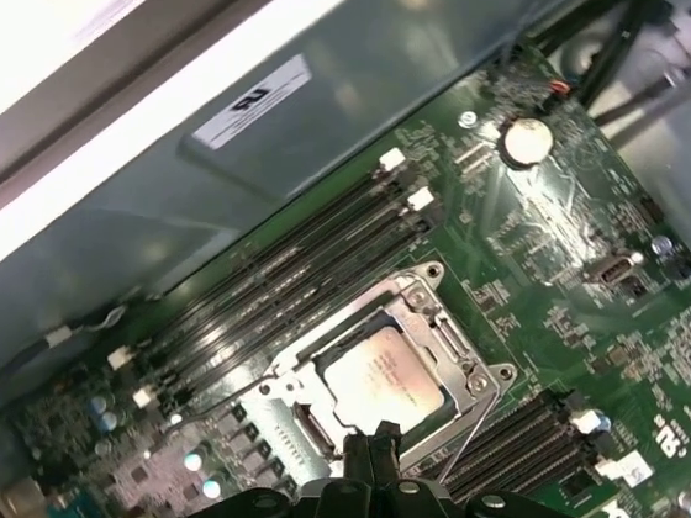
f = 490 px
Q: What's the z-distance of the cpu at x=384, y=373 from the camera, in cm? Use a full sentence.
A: Relative to the camera, the cpu at x=384, y=373 sits at a depth of 21.5 cm.
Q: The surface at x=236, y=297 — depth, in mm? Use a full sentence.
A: The camera sees the surface at x=236, y=297 at a depth of 226 mm.
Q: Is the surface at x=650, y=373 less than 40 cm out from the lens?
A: Yes
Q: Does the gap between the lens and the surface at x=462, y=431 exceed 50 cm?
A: No
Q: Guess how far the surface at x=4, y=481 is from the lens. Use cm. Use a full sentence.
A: The distance from the camera to the surface at x=4, y=481 is 21.2 cm.
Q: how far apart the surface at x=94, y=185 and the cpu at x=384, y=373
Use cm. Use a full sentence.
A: The actual distance between the surface at x=94, y=185 and the cpu at x=384, y=373 is close to 16.2 cm.
